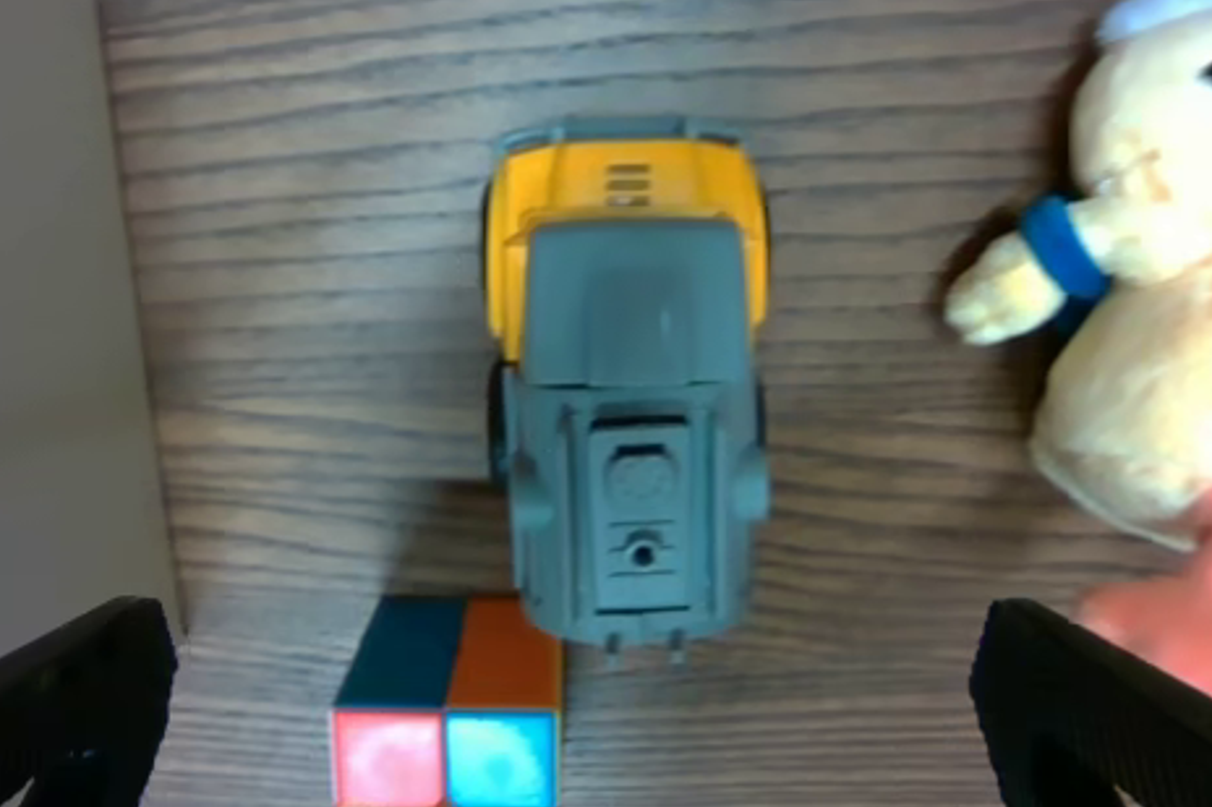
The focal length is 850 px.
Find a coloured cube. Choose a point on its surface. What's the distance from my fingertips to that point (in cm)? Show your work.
Where the fingertips would meet: at (557, 649), depth ≈ 9.5 cm
Coloured cube: at (447, 703), depth ≈ 18.5 cm
Ahead = object depth - fingertip depth = 18.5 - 9.5 = 9.0 cm
Right of the fingertips ≈ -2.4 cm
Down from the fingertips ≈ 4.5 cm
Distance = √(ahead² + right² + down²) = √(9.0² + (-2.4)² + 4.5²) = 10.3 cm
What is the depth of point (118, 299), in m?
0.206
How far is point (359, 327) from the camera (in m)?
0.217
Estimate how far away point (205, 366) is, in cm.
21.9
